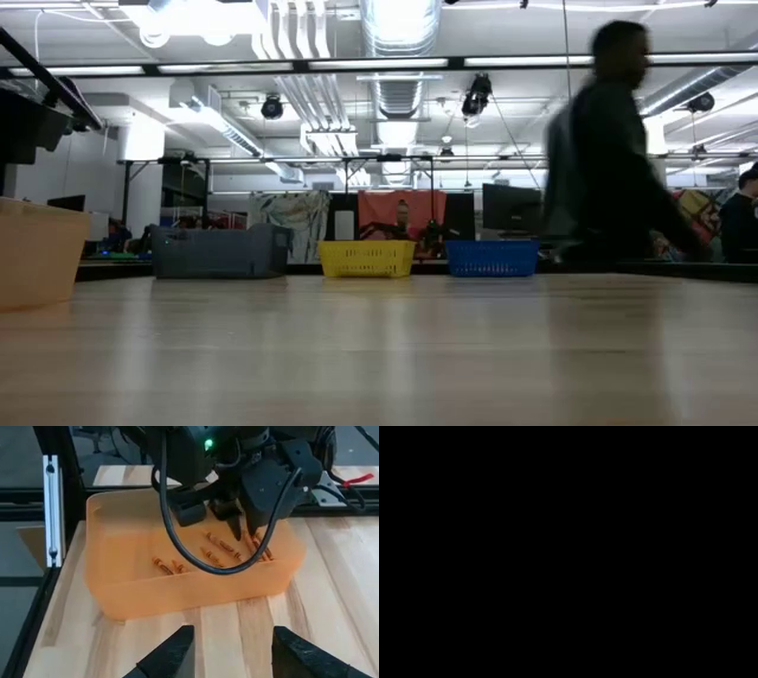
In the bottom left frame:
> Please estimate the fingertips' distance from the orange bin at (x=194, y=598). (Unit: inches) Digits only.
10.4
